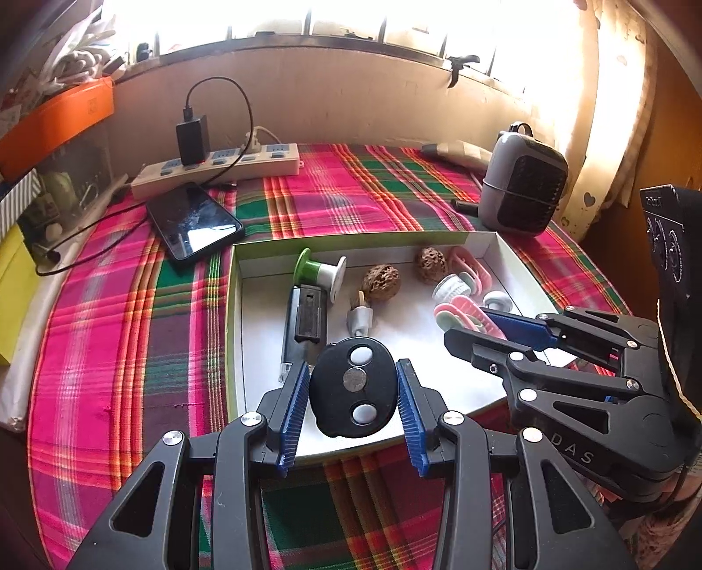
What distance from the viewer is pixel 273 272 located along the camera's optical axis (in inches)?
8.13

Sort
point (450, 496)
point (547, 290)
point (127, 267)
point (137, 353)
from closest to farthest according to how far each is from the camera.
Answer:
1. point (450, 496)
2. point (137, 353)
3. point (127, 267)
4. point (547, 290)

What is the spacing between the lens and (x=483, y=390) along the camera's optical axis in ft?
0.543

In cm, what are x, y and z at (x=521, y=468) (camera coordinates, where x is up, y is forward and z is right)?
(-4.8, 5.4, 4.8)

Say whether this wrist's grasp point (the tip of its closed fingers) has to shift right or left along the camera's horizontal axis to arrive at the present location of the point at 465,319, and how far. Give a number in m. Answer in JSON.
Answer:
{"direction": "right", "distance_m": 0.067}

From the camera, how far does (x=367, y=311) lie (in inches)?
7.03

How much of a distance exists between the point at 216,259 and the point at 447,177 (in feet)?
1.274

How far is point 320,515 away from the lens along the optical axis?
108 millimetres

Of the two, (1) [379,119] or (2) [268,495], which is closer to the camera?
(2) [268,495]

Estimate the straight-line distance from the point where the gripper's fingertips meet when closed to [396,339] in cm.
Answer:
6.5

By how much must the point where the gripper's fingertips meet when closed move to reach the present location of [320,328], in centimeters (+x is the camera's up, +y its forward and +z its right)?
(1.7, 2.8, -1.8)

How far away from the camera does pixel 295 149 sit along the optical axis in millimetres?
345

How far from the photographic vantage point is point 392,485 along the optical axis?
12.3 centimetres

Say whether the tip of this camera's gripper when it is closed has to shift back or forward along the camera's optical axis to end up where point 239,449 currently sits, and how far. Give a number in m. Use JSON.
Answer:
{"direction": "back", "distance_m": 0.067}

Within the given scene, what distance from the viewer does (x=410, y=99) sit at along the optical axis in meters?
0.435

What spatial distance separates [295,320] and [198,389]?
7.9 cm

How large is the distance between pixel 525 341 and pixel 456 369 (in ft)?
0.181

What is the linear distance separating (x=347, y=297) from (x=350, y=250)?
38 millimetres

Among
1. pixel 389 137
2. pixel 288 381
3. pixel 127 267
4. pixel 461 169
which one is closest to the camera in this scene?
pixel 288 381

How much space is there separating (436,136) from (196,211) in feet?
1.709

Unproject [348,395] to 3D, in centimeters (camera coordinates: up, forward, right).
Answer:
(-4.2, 11.1, -0.1)

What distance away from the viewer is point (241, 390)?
142 mm

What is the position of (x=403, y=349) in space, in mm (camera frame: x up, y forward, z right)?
(-35, 182, 36)

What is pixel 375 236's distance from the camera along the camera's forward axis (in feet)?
0.679

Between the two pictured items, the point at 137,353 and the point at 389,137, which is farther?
the point at 389,137

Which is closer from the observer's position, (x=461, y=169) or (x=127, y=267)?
(x=127, y=267)

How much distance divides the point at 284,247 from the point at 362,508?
18.0 centimetres
